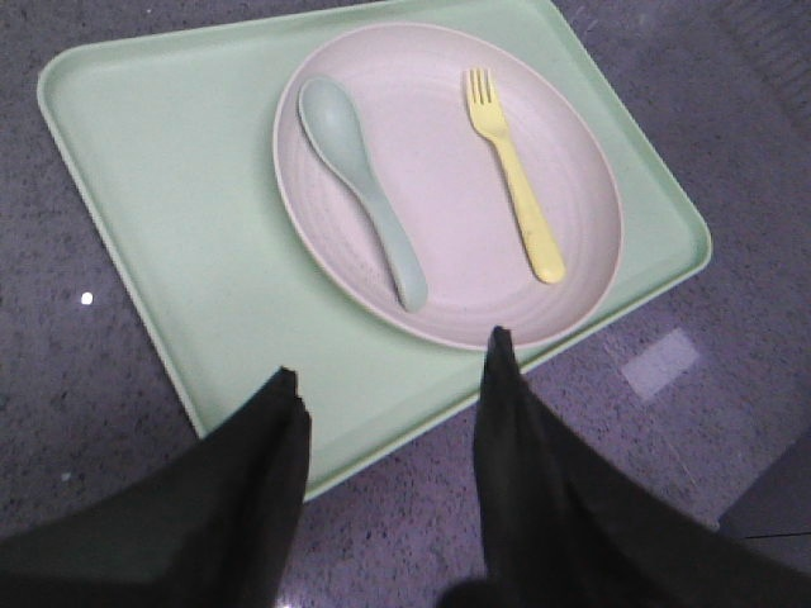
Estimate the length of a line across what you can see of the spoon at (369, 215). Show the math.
Actual span ≈ 14.9 cm
Edges: (312, 77), (409, 311)
Apparent span = √((409 - 312)² + (311 - 77)²) = 253 px
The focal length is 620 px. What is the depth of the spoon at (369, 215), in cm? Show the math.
Depth = focal length × actual span / apparent span = 620 × 14.9 / 253 = 36.5 cm
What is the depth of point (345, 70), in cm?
39.6
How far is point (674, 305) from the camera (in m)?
0.428
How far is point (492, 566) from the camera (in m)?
0.110
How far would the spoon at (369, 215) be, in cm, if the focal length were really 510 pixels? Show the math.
Depth = focal length × actual span / apparent span = 510 × 14.9 / 253 = 30.0 cm
